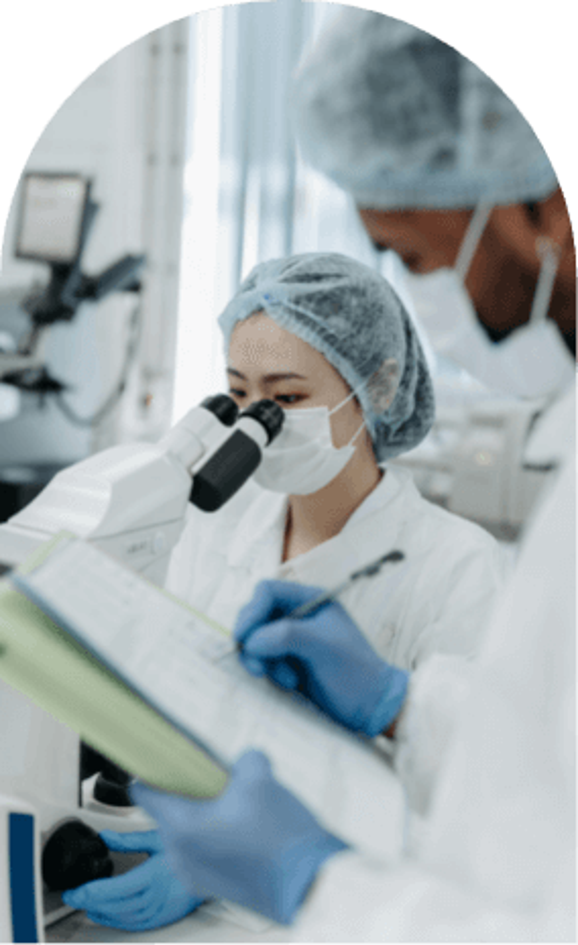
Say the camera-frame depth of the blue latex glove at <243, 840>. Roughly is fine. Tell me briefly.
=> 56cm from the camera.
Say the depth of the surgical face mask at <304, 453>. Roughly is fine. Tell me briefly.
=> 89cm from the camera.
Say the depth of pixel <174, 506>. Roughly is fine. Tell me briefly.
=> 76cm from the camera.
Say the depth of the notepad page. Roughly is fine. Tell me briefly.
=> 64cm from the camera.
